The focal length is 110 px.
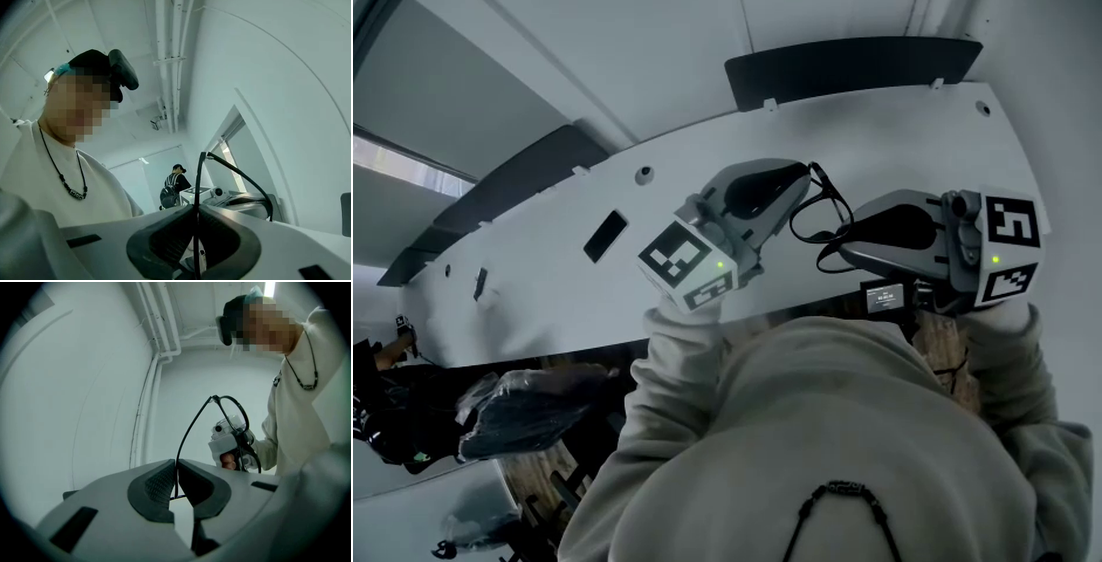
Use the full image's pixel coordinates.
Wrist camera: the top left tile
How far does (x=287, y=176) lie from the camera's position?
426 millimetres

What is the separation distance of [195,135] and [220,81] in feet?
4.203

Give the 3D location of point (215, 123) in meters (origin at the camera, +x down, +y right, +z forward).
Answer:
(-0.218, 0.490, 1.253)

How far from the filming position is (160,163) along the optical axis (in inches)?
100.46

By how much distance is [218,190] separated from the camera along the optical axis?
0.645 ft

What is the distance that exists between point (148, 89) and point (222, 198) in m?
2.483

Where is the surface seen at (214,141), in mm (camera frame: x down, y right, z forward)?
(15, 595, 1568)

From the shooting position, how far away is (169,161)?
2554 mm

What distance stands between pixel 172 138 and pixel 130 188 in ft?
5.235

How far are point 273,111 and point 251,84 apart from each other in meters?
0.255

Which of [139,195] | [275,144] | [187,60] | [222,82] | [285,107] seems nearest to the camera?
[285,107]

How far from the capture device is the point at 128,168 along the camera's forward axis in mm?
2525

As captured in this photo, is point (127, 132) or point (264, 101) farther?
point (127, 132)

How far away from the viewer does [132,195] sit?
228.8 cm

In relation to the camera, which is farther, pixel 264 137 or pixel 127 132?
pixel 127 132

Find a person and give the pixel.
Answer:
(173, 183)

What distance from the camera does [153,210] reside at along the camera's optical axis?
2153 mm

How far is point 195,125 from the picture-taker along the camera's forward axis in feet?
6.553
